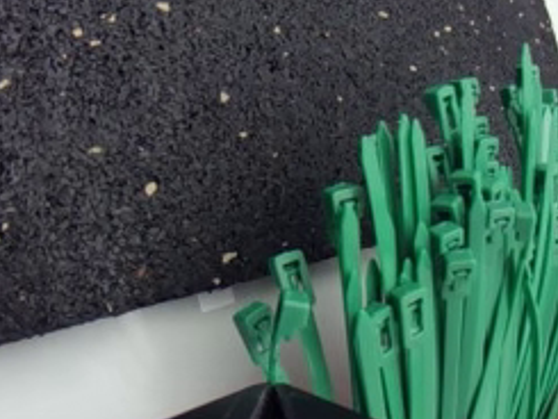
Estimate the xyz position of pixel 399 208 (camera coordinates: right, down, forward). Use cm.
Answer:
(2.9, -0.1, 12.4)

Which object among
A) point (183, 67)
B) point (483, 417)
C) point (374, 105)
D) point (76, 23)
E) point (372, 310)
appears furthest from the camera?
point (374, 105)

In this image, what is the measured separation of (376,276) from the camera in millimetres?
122

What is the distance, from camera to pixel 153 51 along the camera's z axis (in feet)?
0.60

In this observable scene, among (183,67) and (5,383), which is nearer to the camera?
(5,383)

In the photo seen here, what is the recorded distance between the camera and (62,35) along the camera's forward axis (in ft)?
0.54

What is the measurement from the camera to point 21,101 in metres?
0.16

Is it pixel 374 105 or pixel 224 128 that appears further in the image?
pixel 374 105

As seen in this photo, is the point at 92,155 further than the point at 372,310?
Yes

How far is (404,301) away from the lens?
0.12 meters

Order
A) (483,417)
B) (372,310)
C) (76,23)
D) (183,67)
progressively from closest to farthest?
(372,310)
(483,417)
(76,23)
(183,67)

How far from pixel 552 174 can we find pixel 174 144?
0.13m

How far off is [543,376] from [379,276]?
0.10 meters

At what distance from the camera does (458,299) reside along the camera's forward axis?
0.13 meters

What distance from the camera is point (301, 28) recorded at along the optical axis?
0.22 metres

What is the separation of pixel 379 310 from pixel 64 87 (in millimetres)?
126

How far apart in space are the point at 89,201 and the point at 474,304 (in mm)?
124

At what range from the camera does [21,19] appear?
6.20 inches

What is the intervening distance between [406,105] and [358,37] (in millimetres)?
41

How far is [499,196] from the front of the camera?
133mm

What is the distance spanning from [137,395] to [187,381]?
0.02 m

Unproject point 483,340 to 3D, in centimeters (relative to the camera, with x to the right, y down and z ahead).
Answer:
(6.0, 3.7, 14.0)

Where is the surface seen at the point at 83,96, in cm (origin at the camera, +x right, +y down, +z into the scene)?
(-6.7, -4.0, 16.7)
